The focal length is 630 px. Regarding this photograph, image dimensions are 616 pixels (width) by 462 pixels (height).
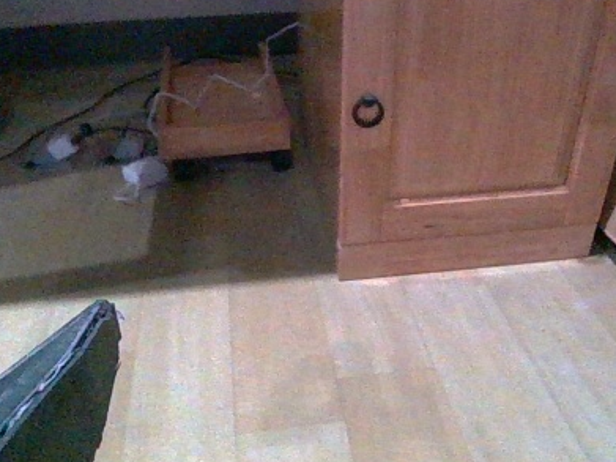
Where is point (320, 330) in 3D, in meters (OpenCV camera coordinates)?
(0.018, 0.138, 0.891)

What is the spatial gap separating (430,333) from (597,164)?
0.353 metres

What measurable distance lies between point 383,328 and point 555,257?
0.319 m

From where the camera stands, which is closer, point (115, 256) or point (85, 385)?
point (85, 385)

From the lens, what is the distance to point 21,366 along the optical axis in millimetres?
84

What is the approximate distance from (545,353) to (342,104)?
0.429 meters

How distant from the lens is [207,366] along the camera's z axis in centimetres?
84.0

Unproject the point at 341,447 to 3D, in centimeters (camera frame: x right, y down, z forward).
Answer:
(3.8, 24.6, 73.5)

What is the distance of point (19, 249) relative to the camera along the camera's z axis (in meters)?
1.063

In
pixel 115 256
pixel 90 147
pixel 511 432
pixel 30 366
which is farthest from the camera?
pixel 90 147

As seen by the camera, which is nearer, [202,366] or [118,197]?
[202,366]

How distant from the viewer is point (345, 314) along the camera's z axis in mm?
916

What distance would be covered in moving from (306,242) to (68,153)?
1.986ft

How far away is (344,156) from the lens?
85.8cm

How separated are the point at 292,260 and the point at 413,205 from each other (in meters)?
0.224

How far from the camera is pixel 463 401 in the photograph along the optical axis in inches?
30.94

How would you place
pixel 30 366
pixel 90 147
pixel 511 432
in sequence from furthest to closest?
pixel 90 147
pixel 511 432
pixel 30 366

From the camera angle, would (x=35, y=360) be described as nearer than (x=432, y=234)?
Yes

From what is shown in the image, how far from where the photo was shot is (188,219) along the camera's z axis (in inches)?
44.29

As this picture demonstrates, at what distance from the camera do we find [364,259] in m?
0.959

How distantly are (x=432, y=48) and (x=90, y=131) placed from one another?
2.949 feet

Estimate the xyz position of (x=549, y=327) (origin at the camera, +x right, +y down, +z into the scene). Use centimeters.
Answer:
(33.9, 13.4, 88.6)

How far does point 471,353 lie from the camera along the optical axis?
0.848 meters
